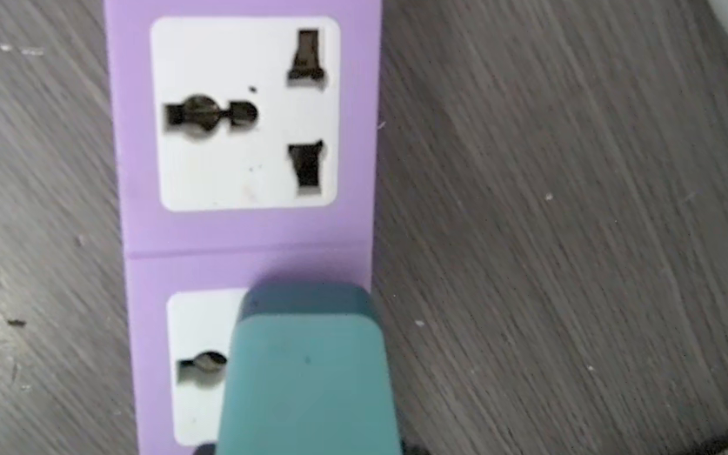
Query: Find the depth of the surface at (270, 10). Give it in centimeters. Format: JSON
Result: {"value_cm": 9.4}
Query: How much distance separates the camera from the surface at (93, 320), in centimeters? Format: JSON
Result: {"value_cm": 14.2}
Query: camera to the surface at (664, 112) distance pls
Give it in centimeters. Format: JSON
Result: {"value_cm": 15.2}
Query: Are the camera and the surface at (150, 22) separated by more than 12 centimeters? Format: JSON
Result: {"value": false}
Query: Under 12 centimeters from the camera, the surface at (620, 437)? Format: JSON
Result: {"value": false}
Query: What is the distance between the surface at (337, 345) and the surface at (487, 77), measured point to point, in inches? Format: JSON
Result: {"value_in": 2.9}
